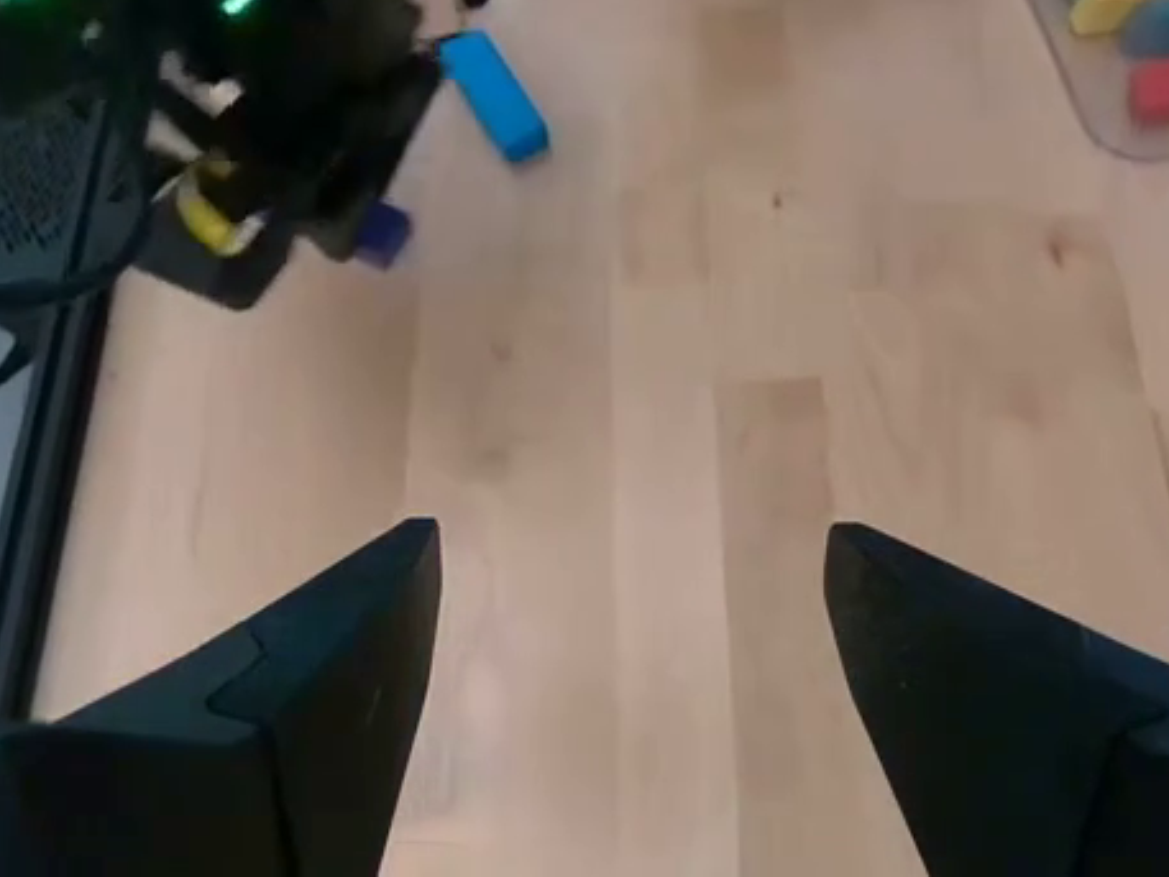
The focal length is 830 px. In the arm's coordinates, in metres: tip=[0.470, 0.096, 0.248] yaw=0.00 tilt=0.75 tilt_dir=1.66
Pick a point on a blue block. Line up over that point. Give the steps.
Blue block: pixel (474, 67)
Where the gripper would land: (641, 704)
Offset right in the image ≈ -0.076 m
Offset up in the image ≈ 0.312 m
Image right, in the arm's axes = (cos(yaw), sin(yaw)) = (cos(0.00), sin(0.00)) = (1.000, 0.000)
Image up, in the arm's axes = (-sin(yaw), cos(yaw)) = (0.000, 1.000)
Move = offset right · image right + offset up · image up = -0.076 · (1.000, 0.000) + 0.312 · (0.000, 1.000) = (-0.076, 0.312) m
Goal = tip + move = (0.470, 0.096) + (-0.076, 0.312) = (0.394, 0.408) m
Distance to move = √((-0.076)² + 0.312²) = 0.321 m
Already lined up (within 0.02 m)? 0.321 ≥ 0.02, so no
